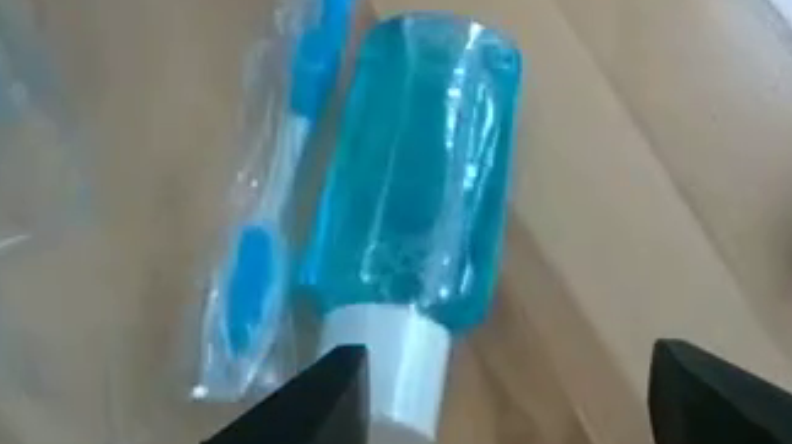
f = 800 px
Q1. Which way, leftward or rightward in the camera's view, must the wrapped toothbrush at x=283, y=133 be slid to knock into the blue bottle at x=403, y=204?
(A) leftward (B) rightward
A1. (B)

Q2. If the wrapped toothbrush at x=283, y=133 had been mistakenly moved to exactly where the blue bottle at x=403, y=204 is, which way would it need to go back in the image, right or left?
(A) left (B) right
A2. (A)

